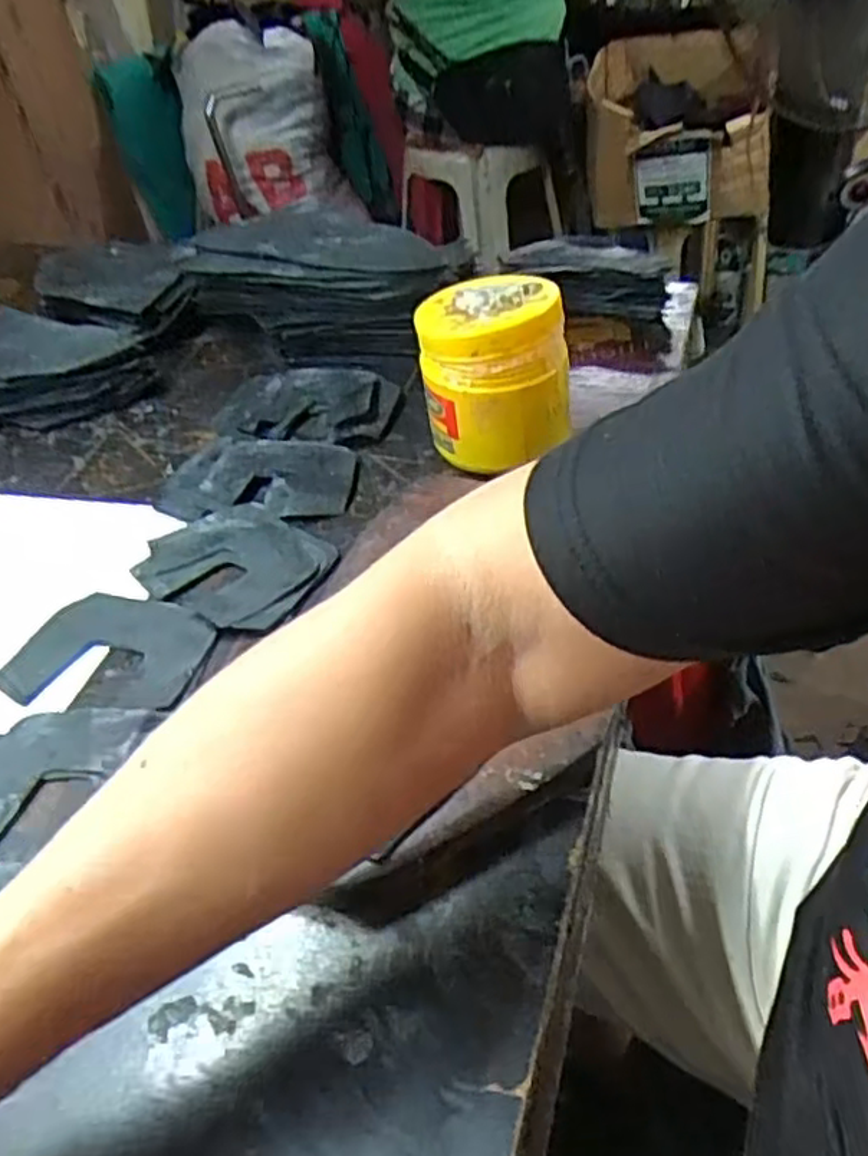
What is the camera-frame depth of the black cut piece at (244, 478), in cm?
56.7
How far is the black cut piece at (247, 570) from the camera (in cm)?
51.1
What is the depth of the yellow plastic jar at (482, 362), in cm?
55.7
